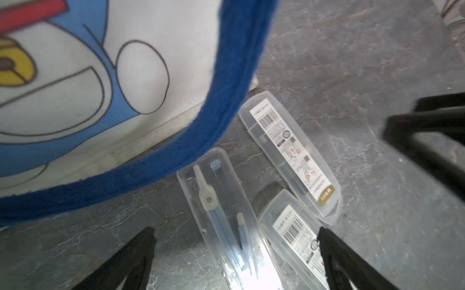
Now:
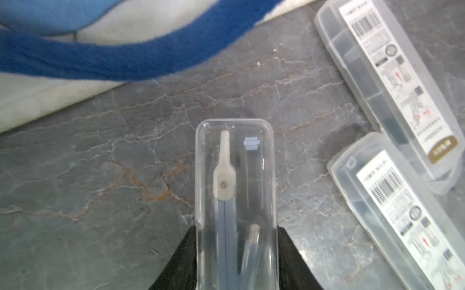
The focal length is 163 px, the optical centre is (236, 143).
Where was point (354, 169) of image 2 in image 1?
[271, 221]
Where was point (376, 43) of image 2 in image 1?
[276, 131]
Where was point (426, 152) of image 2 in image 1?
[316, 199]
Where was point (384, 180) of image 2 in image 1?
[291, 226]
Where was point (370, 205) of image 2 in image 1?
[284, 246]
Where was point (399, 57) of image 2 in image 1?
[292, 138]
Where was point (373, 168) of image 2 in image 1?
[283, 218]
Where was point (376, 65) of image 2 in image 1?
[278, 146]
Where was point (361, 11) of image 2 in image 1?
[264, 111]
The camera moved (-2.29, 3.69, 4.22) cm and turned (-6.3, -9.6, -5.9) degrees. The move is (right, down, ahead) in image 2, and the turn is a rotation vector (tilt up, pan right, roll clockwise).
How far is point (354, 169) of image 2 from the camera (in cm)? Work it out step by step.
Same point in image 1: (271, 221)
Lens distortion: small, but non-square pixels can throw off triangulation
Estimated depth ≈ 9.8 cm
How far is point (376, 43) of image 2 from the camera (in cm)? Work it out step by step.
Same point in image 1: (276, 131)
Lens distortion: small, but non-square pixels can throw off triangulation
Estimated depth ≈ 10.2 cm
